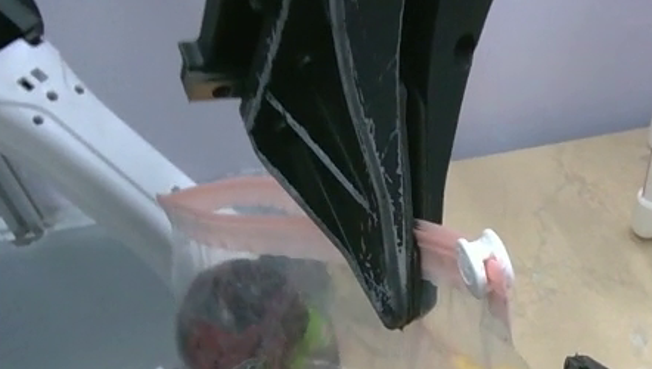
further back: the point at <64, 353> or the point at <427, 319>	The point at <64, 353>
the point at <154, 24> camera depth	65.3 cm
the point at <95, 202> distance from lens	43.6 cm
